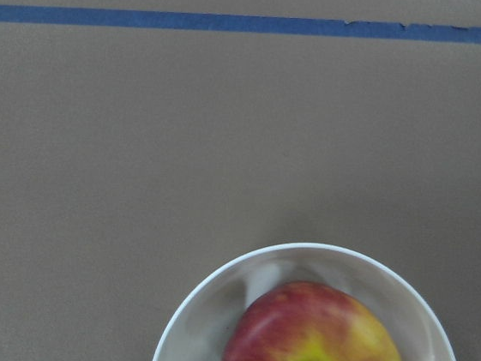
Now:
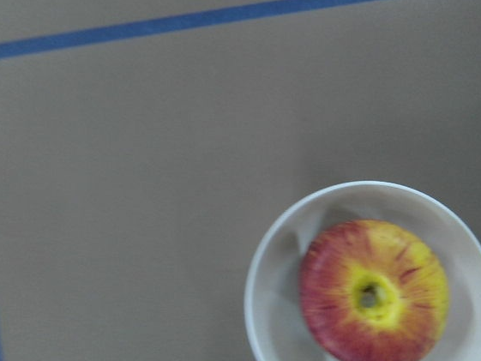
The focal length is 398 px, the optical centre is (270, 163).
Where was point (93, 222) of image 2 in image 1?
[25, 222]
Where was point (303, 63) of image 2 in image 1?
[300, 93]
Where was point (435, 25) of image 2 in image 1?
[457, 80]
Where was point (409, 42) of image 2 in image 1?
[424, 93]
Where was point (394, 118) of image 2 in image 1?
[390, 175]
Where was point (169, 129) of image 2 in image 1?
[134, 135]
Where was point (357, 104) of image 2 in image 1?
[350, 150]
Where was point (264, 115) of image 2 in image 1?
[243, 141]
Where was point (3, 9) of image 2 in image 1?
out of view
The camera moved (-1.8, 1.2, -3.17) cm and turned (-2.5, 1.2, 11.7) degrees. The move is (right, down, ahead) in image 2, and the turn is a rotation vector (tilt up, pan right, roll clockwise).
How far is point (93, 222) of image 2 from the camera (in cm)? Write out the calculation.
Same point in image 1: (25, 222)
Lens distortion: small
With the camera's turn undone = (25, 222) rotated by (2.5, -1.2, -11.7) degrees = (31, 255)
Shift in x = 31 - 93 = -62 px
Pixels from centre = 31 - 270 = -239 px
Depth = (focal length * move right - pixels from centre * move ahead) / shift = (398 * (-1.8) - (-239) * (-3.17)) / (-62) = (-716.4 - 757.63) / (-62) = -1474.03 / (-62) = 23.8 cm
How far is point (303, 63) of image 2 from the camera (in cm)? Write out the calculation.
Same point in image 1: (300, 93)
Lens distortion: small
With the camera's turn undone = (300, 93) rotated by (2.5, -1.2, -11.7) degrees = (275, 71)
Shift in x = 275 - 303 = -28 px
Pixels from centre = 275 - 270 = 5 px
Depth = (focal length * move right - pixels from centre * move ahead) / shift = (398 * (-1.8) - 5 * (-3.17)) / (-28) = (-716.4 - (-15.85)) / (-28) = -700.55 / (-28) = 25.0 cm
